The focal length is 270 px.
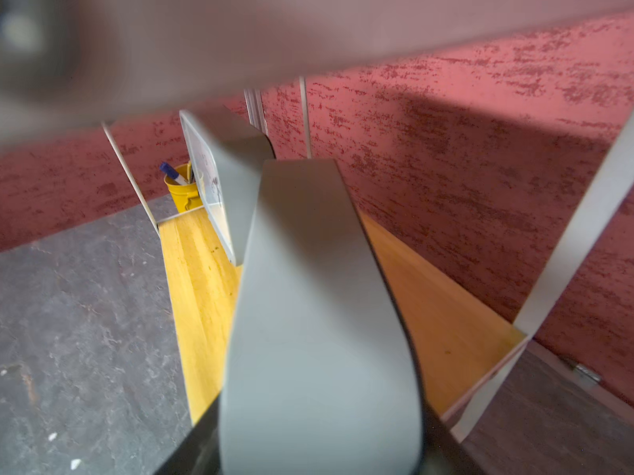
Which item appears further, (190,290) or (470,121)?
(470,121)

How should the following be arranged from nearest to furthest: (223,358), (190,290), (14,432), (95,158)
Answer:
1. (223,358)
2. (190,290)
3. (14,432)
4. (95,158)

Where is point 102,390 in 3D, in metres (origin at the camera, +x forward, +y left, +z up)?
(0.330, 0.265, -0.176)

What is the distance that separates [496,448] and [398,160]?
1.153ft

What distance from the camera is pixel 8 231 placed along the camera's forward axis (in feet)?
1.93

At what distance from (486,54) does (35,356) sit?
664 millimetres

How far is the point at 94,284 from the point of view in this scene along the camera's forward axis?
466mm

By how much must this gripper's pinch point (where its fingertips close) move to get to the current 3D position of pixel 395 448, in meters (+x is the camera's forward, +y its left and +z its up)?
(-0.037, -0.017, 0.006)

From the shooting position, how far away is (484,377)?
0.16 m

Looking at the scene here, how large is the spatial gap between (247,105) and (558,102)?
705 millimetres

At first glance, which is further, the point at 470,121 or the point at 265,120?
the point at 265,120

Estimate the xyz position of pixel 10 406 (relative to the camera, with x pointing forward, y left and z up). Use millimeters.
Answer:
(322, 369, -191)

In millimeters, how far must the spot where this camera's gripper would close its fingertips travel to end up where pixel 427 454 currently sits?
42

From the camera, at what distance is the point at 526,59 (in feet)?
0.83

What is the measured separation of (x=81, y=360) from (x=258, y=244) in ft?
1.41

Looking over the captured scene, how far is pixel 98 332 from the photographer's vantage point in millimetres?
392

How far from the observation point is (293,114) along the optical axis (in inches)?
25.05

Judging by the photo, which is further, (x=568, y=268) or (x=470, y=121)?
(x=470, y=121)

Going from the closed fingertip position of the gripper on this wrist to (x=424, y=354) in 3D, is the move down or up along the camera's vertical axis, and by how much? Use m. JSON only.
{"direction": "down", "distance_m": 0.020}

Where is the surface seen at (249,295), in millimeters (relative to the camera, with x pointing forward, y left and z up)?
(75, 19, -15)

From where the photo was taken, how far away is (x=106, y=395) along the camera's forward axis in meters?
0.33

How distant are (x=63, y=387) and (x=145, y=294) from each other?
142mm

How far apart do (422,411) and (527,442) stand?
1.020 feet

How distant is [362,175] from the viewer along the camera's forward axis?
0.52 m

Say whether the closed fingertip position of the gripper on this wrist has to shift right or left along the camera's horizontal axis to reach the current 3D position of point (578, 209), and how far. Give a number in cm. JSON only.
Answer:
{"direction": "right", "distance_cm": 13.0}

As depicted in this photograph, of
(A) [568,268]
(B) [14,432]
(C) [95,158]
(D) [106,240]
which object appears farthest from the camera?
(C) [95,158]

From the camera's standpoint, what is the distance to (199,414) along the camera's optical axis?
0.15m
